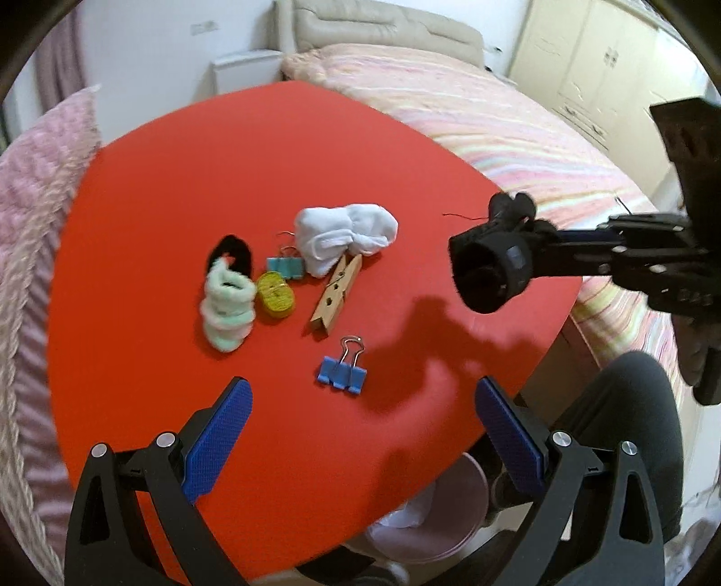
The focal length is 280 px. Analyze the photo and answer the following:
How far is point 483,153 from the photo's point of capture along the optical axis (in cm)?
47.6

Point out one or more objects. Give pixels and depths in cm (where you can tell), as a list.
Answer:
- pastel sock roll [225, 311]: 14.3 cm
- blue binder clip [343, 372]: 15.6 cm
- teal binder clip [284, 266]: 18.4 cm
- black sock [230, 255]
- wooden clothespin [336, 293]: 17.4 cm
- yellow roll [275, 295]: 16.8 cm

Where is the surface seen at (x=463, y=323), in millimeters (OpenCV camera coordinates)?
(71, 13, 189)

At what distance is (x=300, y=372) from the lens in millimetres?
157

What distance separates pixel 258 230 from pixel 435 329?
0.16 m

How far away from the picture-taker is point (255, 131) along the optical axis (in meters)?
0.32

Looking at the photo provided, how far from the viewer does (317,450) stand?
135 mm

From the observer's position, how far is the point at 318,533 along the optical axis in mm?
109

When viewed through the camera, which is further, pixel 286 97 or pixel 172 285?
pixel 286 97

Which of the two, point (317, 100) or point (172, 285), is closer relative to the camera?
point (172, 285)

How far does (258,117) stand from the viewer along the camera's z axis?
34.6 centimetres

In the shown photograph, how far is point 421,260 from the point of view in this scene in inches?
8.43

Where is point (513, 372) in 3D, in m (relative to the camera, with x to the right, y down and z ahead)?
(0.107, 0.047, 0.172)

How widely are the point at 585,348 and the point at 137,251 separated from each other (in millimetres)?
593

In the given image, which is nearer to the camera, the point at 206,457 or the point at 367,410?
the point at 206,457

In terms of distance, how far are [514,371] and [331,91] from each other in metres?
0.59

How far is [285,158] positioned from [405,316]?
23.1cm

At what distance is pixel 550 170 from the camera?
53.3 centimetres
